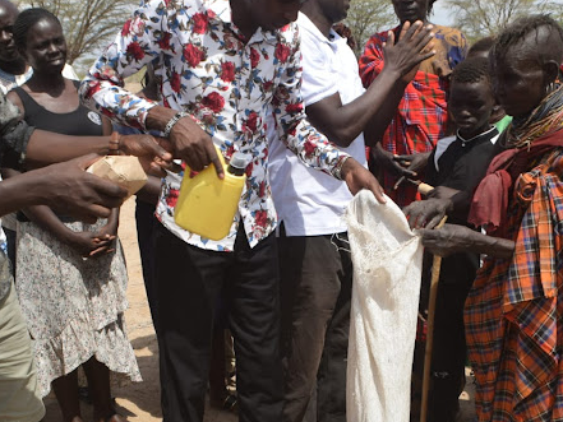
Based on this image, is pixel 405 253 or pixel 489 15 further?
pixel 489 15

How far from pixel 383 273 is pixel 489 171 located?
57 centimetres

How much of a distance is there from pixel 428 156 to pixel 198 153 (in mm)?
1802

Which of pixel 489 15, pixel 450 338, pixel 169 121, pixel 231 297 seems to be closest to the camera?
pixel 169 121

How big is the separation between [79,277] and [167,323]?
1192 mm

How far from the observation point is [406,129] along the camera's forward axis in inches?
147

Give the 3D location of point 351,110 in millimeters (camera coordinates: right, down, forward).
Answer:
(278, -399, 2798)

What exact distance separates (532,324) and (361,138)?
3.63ft

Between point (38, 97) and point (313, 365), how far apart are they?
6.16 ft

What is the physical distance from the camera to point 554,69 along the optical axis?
2.35 meters

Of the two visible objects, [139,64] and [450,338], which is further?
[450,338]

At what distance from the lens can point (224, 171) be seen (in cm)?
216

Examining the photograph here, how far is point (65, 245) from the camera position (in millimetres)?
3450

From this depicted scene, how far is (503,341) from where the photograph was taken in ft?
8.28

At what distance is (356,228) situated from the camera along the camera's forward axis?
95.7 inches

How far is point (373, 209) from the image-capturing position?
2430 mm

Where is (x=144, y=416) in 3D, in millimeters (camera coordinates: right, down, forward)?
(-758, 1139, 3949)

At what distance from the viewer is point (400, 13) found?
393cm

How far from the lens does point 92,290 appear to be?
3545 mm

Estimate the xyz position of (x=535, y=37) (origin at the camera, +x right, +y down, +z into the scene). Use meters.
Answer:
(0.83, -0.57, 2.32)

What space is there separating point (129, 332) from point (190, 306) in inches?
119

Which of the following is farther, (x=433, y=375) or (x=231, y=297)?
(x=433, y=375)

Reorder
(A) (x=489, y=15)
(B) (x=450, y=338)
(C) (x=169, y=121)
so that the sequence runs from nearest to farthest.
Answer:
(C) (x=169, y=121)
(B) (x=450, y=338)
(A) (x=489, y=15)
